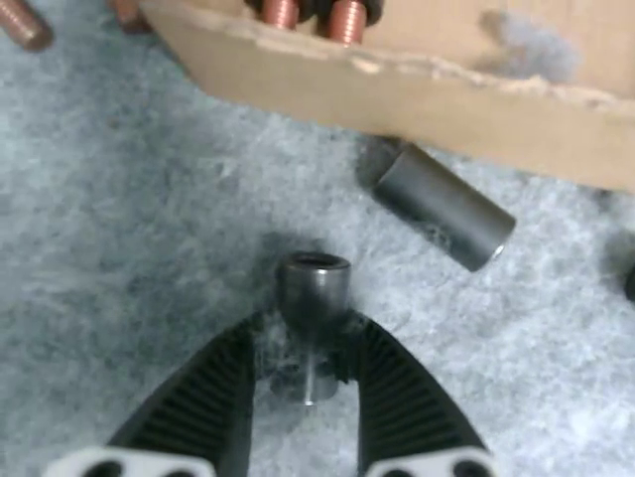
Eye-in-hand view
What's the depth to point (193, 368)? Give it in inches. 3.8
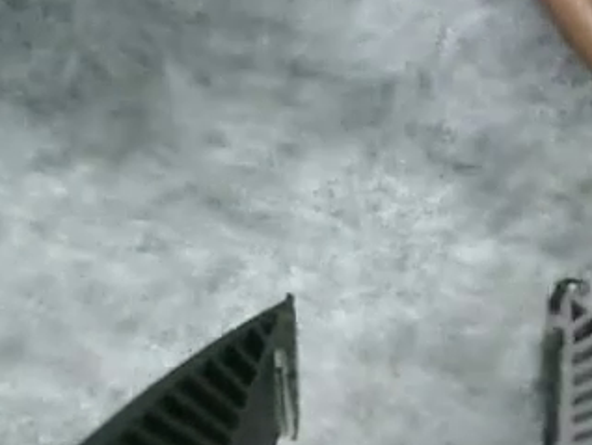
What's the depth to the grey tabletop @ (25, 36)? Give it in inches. 6.5
